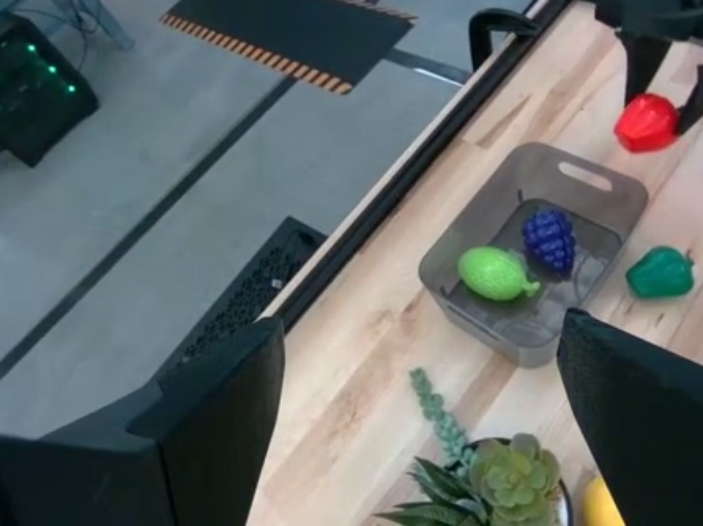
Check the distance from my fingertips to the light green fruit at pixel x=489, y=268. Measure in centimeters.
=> roughly 40.1 centimeters
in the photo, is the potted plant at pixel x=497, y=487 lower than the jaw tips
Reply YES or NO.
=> YES.
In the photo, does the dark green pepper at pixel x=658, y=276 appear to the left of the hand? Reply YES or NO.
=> NO
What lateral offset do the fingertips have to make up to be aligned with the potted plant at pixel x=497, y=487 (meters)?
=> Around 0.081 meters to the right.
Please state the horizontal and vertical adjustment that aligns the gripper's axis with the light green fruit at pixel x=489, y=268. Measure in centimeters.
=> The sideways and vertical offset from the gripper's axis to the light green fruit at pixel x=489, y=268 is 10.3 centimeters to the right and 13.3 centimeters down.
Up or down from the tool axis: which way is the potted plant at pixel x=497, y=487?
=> To aim directly at the potted plant at pixel x=497, y=487, the end effector must shift, in its own frame, down.
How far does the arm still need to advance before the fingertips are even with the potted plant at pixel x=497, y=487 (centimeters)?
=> I'd say 19.2 centimeters.
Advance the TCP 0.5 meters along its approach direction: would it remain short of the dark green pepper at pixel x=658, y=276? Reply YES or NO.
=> NO
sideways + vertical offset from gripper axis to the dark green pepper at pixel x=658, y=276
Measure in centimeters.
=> The gripper should go 24.7 centimeters to the right and 12.5 centimeters down.
